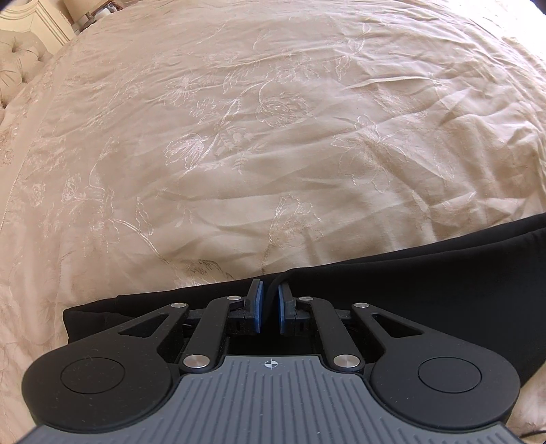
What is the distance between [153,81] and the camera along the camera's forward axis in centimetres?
34.4

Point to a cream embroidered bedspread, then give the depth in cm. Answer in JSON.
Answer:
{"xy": [273, 154], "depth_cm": 23.1}

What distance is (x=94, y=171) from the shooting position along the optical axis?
0.29 metres

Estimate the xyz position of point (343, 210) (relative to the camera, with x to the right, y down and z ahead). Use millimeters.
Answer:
(59, -14, 199)

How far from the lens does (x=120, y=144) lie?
29.6 cm

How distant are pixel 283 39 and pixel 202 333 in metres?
0.41

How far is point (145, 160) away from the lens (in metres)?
0.27

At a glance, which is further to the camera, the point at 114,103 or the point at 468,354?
the point at 114,103

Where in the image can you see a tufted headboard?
(17, 68)

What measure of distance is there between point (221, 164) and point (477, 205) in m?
0.25

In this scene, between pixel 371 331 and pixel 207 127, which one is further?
pixel 207 127

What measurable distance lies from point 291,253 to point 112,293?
189 millimetres

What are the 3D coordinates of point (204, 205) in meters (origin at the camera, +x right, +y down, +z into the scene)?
(-0.061, -0.020, 0.226)

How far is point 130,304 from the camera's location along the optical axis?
7.71 inches

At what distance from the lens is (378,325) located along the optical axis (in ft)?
0.25

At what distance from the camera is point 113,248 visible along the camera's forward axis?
23.5 centimetres

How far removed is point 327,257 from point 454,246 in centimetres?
11.0

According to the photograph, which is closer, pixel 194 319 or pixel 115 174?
pixel 194 319

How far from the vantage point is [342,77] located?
255 millimetres
